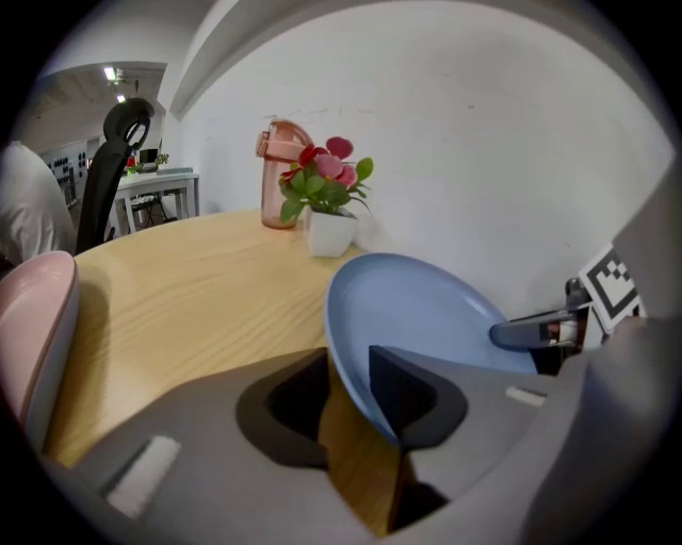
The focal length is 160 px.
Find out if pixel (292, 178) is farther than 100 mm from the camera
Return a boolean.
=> true
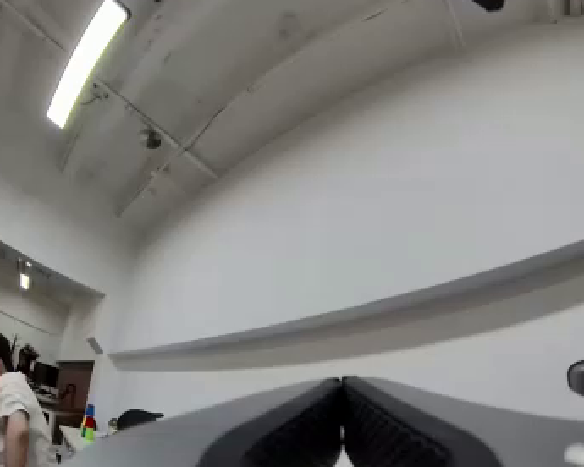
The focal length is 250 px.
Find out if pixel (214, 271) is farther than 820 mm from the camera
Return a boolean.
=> true
